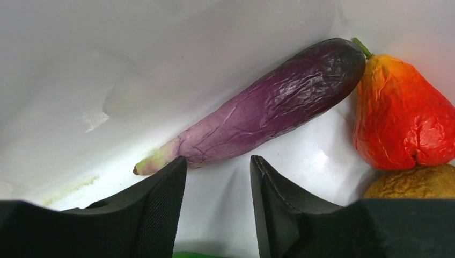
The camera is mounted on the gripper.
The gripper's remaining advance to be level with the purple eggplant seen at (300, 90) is 1 inch.
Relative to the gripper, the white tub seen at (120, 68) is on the left.
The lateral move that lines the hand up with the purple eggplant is 2 inches to the right.
